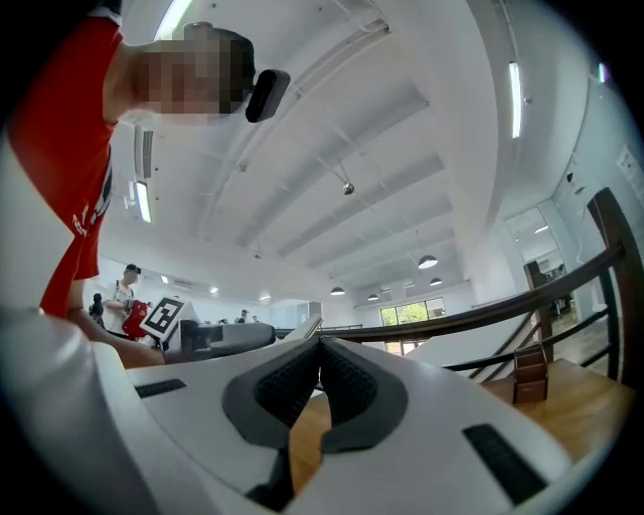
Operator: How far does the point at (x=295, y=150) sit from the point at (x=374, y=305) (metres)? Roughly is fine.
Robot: Approximately 6.4 m.
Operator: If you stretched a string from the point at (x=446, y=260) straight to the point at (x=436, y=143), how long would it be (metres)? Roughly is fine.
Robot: Approximately 5.1 m.
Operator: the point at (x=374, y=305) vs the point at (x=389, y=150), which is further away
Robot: The point at (x=374, y=305).
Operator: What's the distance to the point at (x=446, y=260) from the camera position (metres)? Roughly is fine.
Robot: Approximately 5.5 m.
